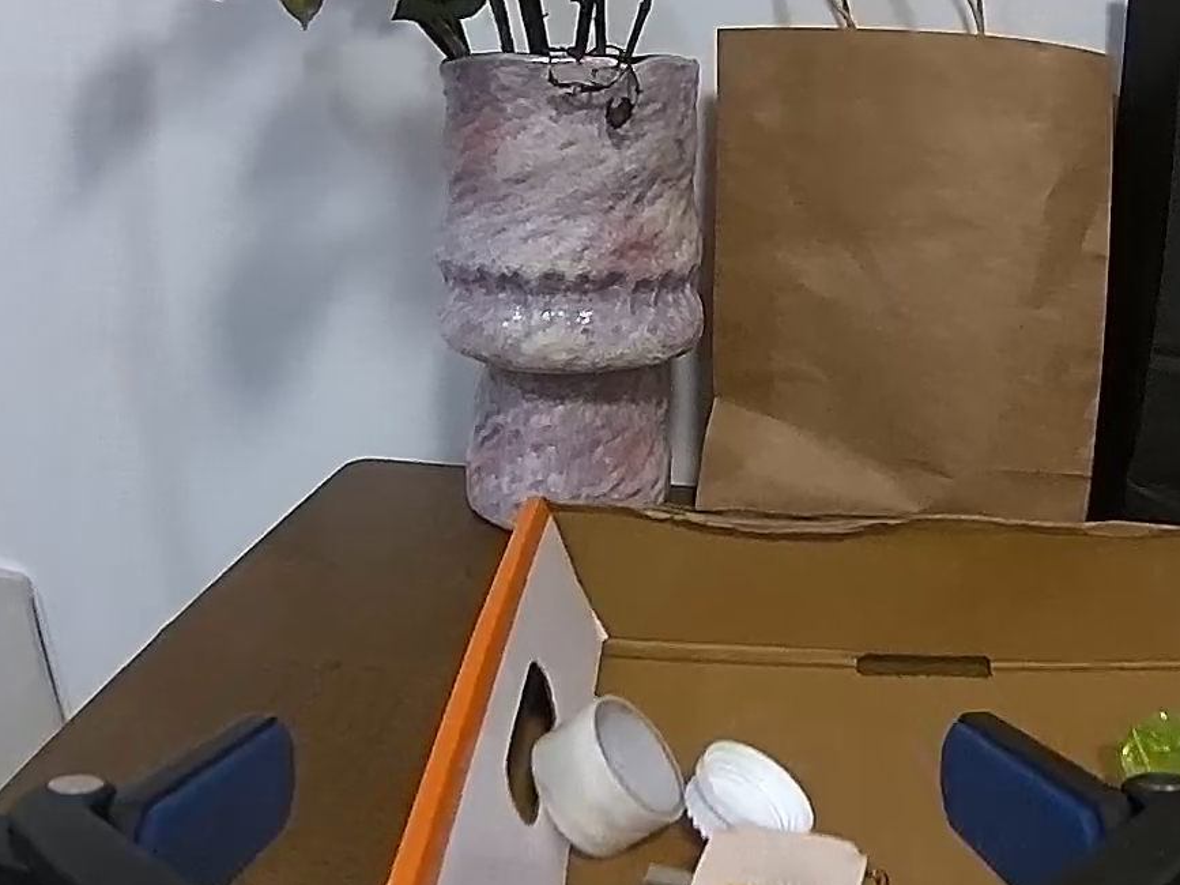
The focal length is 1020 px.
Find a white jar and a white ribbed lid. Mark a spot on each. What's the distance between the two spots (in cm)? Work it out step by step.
White jar: pixel (607, 776), depth ≈ 28.4 cm
White ribbed lid: pixel (750, 786), depth ≈ 30.3 cm
Difference across the image ≈ 4.5 cm
Depth difference = 30.3 - 28.4 = 1.9 cm
Total distance = sqrt(difference across the image^2 + depth difference^2) = sqrt(4.5^2 + 1.9^2) = 4.9 cm
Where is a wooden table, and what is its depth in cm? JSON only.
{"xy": [301, 599], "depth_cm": 46.0}
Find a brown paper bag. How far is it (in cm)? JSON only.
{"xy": [907, 272], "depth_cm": 48.2}
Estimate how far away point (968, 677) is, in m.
0.405
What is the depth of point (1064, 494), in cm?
48.9
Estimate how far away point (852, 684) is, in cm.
40.3
